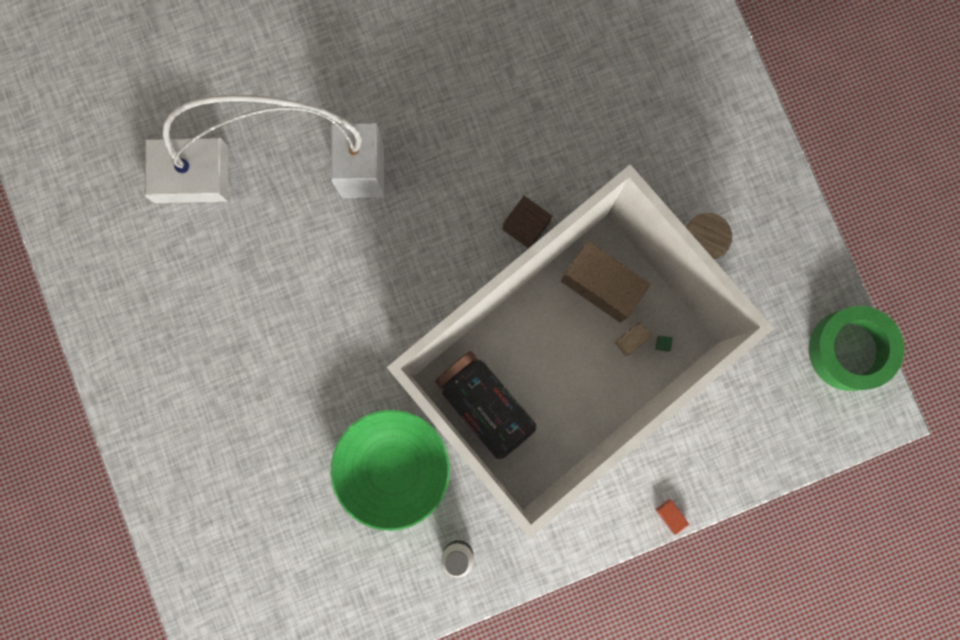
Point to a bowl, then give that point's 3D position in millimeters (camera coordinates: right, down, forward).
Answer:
(390, 470), at (-123, 207, 1389)

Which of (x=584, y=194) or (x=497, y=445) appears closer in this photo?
(x=497, y=445)

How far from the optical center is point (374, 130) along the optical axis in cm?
133.6

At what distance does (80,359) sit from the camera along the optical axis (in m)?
1.410

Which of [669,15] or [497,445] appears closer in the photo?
[497,445]

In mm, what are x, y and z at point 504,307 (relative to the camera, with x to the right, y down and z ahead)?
(34, -18, 1414)

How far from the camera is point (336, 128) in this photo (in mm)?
1336

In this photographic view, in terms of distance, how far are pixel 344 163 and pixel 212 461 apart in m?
0.450

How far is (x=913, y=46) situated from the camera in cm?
211.7

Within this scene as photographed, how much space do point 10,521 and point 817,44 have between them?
75.53 inches

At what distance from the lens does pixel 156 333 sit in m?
1.413

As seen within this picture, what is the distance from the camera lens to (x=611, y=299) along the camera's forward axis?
1.339 meters

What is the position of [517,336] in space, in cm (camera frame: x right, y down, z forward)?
(5.2, 2.3, 141.0)

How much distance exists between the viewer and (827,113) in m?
2.101

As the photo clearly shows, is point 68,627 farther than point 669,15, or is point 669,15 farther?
point 68,627

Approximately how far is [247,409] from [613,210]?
576 millimetres

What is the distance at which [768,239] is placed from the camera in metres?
1.428

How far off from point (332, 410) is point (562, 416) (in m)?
0.320

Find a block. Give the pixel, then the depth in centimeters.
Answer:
(672, 516), 136.6 centimeters
